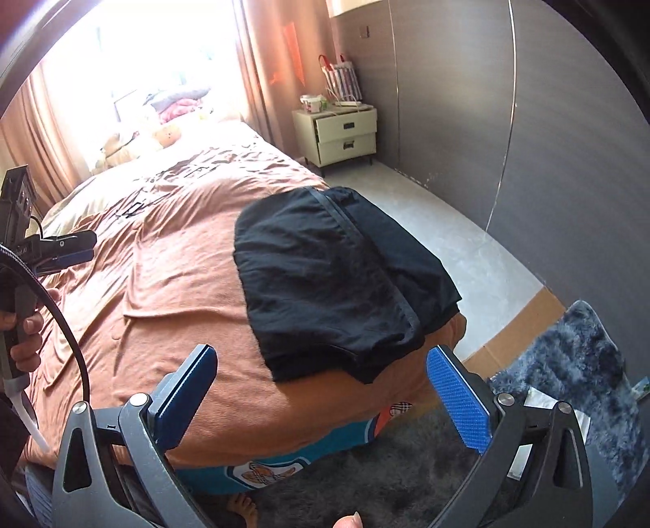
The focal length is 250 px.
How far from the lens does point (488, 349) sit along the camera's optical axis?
0.716 metres

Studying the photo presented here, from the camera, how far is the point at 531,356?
61.9 cm

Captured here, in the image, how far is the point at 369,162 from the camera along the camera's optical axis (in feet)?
5.984

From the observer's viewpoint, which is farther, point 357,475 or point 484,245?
point 484,245

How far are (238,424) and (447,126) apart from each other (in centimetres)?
149.9

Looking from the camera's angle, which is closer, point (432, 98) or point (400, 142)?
point (432, 98)

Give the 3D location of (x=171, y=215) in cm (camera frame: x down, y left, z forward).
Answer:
(-16.7, 41.6, 59.9)

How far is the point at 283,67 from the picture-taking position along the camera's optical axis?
129.2 centimetres

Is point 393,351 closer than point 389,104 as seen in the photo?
Yes

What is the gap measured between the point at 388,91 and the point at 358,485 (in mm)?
1969

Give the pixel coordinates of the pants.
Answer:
(332, 276)

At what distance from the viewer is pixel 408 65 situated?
1029 millimetres

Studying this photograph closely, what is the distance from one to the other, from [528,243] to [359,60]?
1640 millimetres

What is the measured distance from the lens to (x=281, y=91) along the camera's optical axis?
4.693ft

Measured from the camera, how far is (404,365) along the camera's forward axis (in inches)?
12.23

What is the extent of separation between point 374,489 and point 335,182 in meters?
1.675

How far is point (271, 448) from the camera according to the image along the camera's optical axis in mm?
281

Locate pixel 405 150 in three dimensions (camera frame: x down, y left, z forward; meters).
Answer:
(-0.842, -0.553, 1.486)
